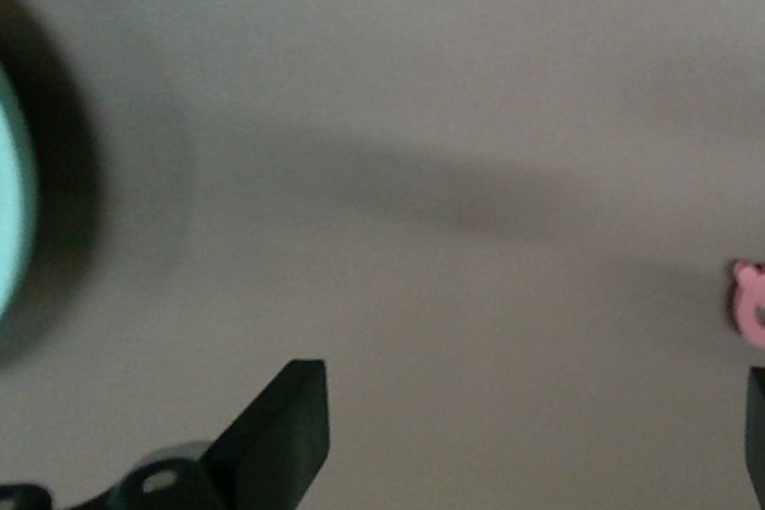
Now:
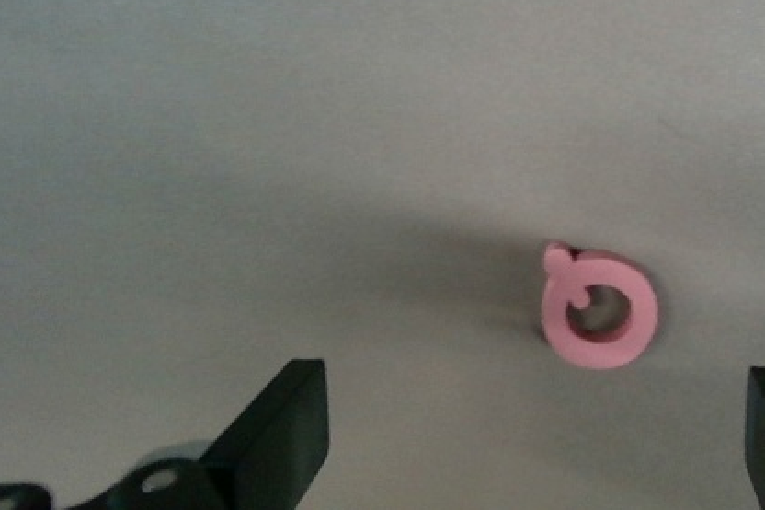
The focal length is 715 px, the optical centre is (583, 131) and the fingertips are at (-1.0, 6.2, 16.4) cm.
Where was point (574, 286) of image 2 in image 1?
[759, 294]
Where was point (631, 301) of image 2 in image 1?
out of view
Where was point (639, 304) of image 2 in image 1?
out of view
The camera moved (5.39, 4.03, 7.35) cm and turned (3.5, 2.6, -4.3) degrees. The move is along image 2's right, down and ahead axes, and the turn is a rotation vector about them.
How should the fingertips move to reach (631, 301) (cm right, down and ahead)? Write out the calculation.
Same point in image 1: out of view, so can't triangulate
Estimated depth ≈ 19.5 cm
Right of the camera = (x - centre x) × depth / focal length = (631 - 583) × 19.5 / 715 = 1.3 cm
Down from the camera = (y - centre y) × depth / focal length = (301 - 131) × 19.5 / 715 = 4.6 cm
Offset = (right, down, depth) - fingertips = (1.3, 4.6, 19.5) - (-1.0, 6.2, 16.4) = (2.3, -1.6, 3.1) cm
Between the fingers? no
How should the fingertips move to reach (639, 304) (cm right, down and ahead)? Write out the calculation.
Same point in image 1: out of view, so can't triangulate
Estimated depth ≈ 19.6 cm
Right of the camera = (x - centre x) × depth / focal length = (639 - 583) × 19.6 / 715 = 1.5 cm
Down from the camera = (y - centre y) × depth / focal length = (304 - 131) × 19.6 / 715 = 4.7 cm
Offset = (right, down, depth) - fingertips = (1.5, 4.7, 19.6) - (-1.0, 6.2, 16.4) = (2.5, -1.5, 3.2) cm
Between the fingers? no
